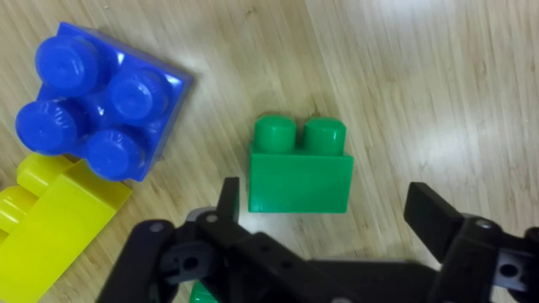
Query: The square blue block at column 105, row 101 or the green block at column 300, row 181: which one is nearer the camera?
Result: the square blue block
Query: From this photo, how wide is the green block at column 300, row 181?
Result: ~6.2 centimeters
